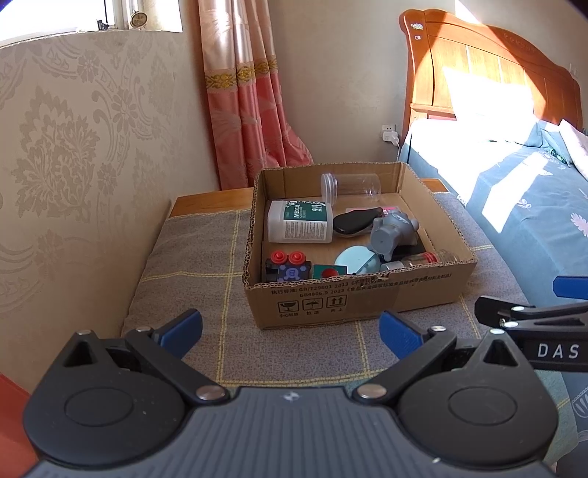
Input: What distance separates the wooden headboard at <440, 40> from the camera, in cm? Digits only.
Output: 94.2
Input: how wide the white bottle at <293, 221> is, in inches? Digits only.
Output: 3.2
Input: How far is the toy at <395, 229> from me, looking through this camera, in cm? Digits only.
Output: 29.9
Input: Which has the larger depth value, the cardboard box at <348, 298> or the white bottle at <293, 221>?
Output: white bottle
